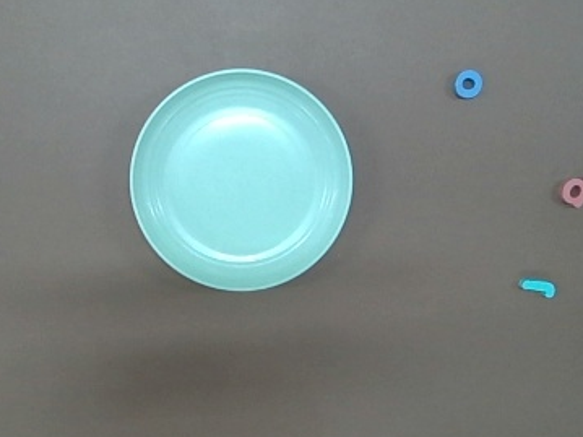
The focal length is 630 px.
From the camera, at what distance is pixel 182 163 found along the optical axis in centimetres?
57.1

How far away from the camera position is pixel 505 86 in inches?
23.70

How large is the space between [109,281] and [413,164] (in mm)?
306

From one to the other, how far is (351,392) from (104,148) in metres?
0.335

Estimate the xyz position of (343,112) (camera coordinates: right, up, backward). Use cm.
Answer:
(4.6, 9.7, -58.8)

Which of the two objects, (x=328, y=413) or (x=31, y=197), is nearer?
(x=31, y=197)

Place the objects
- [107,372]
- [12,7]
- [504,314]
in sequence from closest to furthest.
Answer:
[12,7], [107,372], [504,314]

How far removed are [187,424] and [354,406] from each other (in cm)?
16.6

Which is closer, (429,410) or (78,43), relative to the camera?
(78,43)

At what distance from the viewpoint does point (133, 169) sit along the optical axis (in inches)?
21.47

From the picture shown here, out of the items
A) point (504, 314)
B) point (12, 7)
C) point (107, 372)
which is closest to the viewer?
point (12, 7)

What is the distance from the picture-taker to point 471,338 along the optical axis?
2.075 feet

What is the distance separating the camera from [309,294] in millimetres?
607

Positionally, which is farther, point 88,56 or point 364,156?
point 364,156

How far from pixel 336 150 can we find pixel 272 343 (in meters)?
0.195

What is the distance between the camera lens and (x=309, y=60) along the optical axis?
22.73 inches

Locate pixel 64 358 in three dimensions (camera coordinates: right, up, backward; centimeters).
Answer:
(-22.0, -13.5, -58.8)

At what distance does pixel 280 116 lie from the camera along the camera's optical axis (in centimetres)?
57.5

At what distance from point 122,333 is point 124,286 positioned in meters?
0.047

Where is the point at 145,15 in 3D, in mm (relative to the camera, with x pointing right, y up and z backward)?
(-131, 181, -554)

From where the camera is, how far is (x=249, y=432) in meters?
0.619

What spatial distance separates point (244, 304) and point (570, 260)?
31.7 centimetres

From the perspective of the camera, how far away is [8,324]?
1.894 feet
